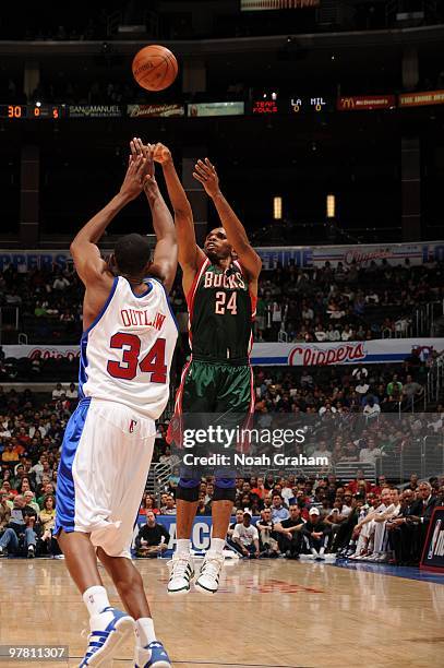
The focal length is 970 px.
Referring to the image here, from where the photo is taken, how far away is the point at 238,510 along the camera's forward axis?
21.0 m

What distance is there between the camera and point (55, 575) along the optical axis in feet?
49.5

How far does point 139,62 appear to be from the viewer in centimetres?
953

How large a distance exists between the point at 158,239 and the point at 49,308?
91.5ft

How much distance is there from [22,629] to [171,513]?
13052mm

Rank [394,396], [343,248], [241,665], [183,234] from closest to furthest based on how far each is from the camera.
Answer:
[241,665], [183,234], [394,396], [343,248]

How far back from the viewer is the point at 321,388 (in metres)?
28.6

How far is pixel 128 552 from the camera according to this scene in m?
5.84

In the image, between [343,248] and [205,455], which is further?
[343,248]

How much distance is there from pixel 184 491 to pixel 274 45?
30.9 metres

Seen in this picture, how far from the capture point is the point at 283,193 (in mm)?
41125

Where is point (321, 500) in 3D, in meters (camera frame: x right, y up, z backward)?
(2.16, -3.62, -21.05)

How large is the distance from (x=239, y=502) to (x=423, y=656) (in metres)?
14.4

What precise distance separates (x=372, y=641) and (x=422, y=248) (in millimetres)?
27883

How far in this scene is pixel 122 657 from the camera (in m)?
7.11

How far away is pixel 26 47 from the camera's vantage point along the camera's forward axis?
36.1m

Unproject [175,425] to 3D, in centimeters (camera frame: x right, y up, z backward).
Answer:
(-40, -77, -819)

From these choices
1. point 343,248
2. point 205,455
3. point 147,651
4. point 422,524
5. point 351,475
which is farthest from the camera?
point 343,248

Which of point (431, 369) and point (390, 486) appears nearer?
point (390, 486)

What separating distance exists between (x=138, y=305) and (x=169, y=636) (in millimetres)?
3562

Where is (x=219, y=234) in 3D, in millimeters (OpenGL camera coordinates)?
(-18, 833, -8078)

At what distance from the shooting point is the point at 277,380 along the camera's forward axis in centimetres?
2916
